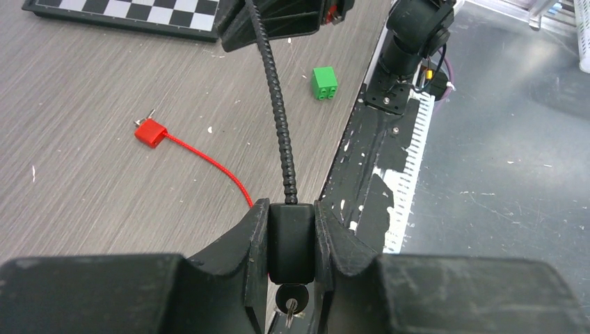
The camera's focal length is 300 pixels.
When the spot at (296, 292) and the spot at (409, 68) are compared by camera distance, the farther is the spot at (409, 68).
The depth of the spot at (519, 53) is 598 mm.
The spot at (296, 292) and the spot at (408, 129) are 434 mm apart.
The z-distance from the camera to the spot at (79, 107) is 449 mm.
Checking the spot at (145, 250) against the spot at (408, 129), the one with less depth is the spot at (145, 250).
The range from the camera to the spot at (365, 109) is 504 mm.
